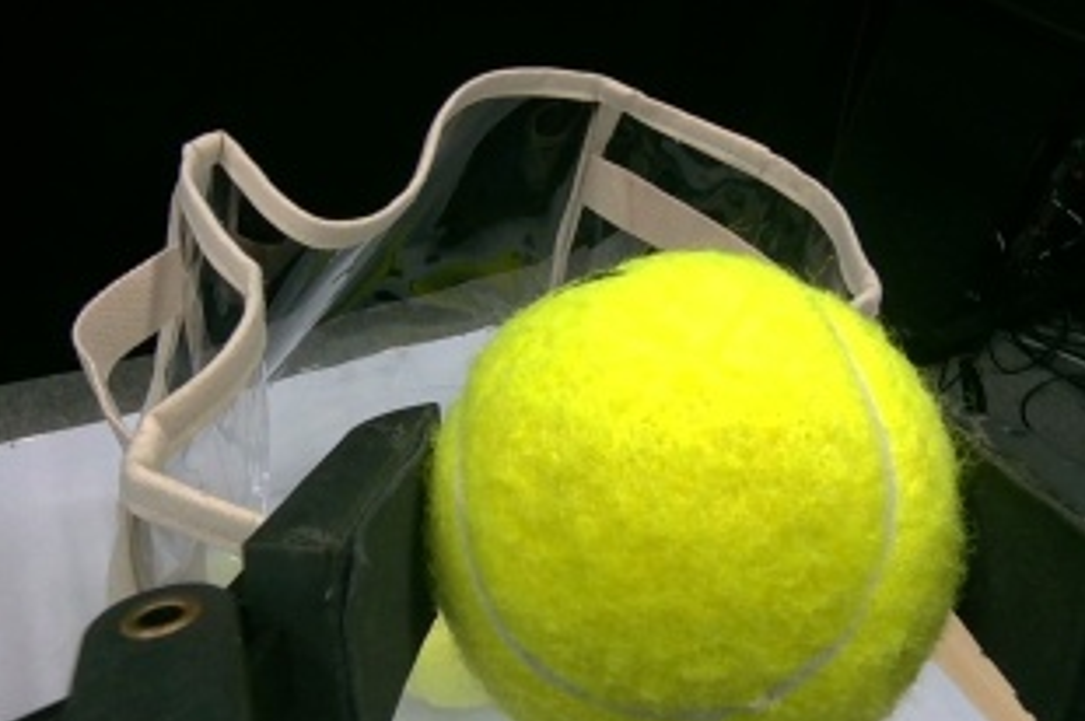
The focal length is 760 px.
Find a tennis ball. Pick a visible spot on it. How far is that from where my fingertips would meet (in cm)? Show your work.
Where the fingertips would meet: pixel (681, 470), depth ≈ 11.2 cm
Tennis ball: pixel (698, 526), depth ≈ 5.8 cm
Forward = object depth - fingertip depth = 5.8 - 11.2 = -5.4 cm
Right of the fingertips ≈ -0.3 cm
Down from the fingertips ≈ 0.0 cm
Straight-line distance = √(forward² + right² + down²) = √((-5.4)² + (-0.3)² + 0.0²) = 5.4 cm
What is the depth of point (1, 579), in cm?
34.4
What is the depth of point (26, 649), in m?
0.323
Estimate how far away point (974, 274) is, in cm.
161.7
